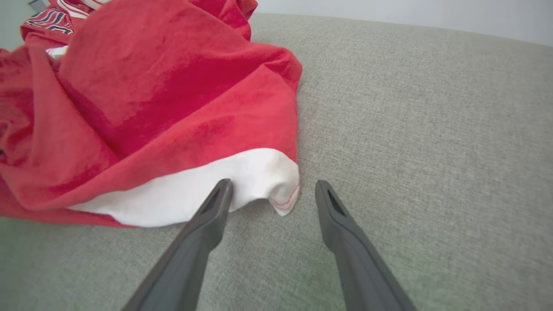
[request] Give the depth of the hem at x=242, y=172 relative to the camera. (Unit: meters)
[reply] 0.105 meters
[request] Estimate the real-world distance between the hem at x=242, y=172 and the surface at x=338, y=70. (Unit: meters)
[reply] 0.126 meters
[request] Estimate the true distance between the surface at x=342, y=261 and the surface at x=424, y=57. (Unit: meters)
[reply] 0.191 meters
[request] Of the two, the surface at x=338, y=70 and the surface at x=263, y=241, which is closest to the camera?
[reply] the surface at x=263, y=241
[request] Quick check: how far is the surface at x=244, y=60 from the surface at x=209, y=217? (Unit: meters)
[reply] 0.098 meters
[request] What is the distance between the camera and the surface at x=424, y=57? (Unit: meters)
[reply] 0.178 meters
[request] Camera distance of the surface at x=342, y=261? (Unit: meters)
[reply] 0.072 meters
[request] please estimate depth for the surface at x=209, y=217
(Unit: meters)
[reply] 0.082 meters
